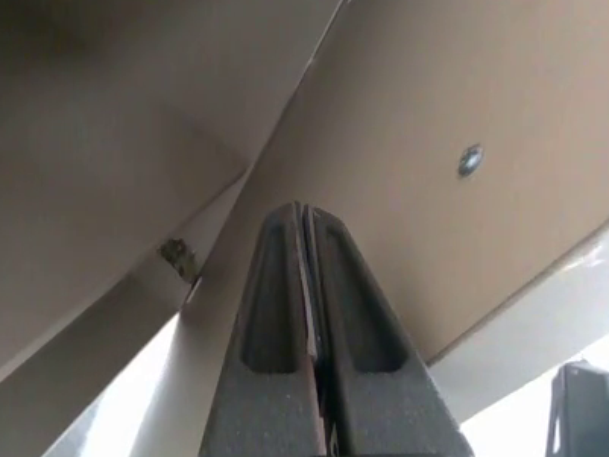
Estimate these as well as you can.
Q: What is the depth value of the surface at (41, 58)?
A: Around 0.420m.
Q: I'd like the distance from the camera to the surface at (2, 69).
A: Around 0.387m.
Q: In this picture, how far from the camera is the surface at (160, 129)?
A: Around 0.423m.
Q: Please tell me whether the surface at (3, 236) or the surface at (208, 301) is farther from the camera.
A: The surface at (208, 301).
